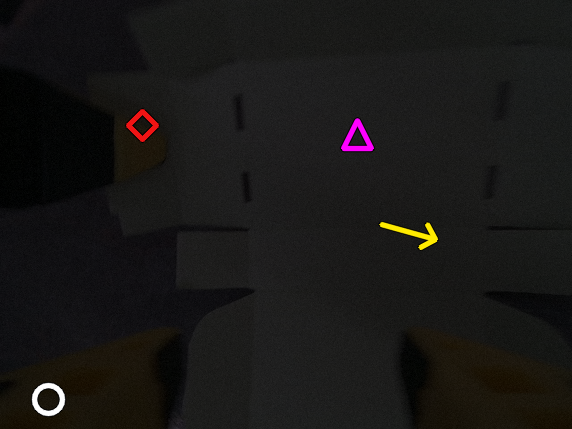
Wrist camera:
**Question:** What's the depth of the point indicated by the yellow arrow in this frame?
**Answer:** 221 millimetres.

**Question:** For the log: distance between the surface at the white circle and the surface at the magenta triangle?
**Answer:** 178 millimetres.

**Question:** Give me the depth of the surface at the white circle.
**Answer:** 58 millimetres.

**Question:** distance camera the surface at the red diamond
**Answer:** 191 millimetres.

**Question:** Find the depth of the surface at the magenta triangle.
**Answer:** 199 millimetres.

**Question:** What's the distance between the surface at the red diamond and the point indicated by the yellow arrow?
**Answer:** 188 millimetres.

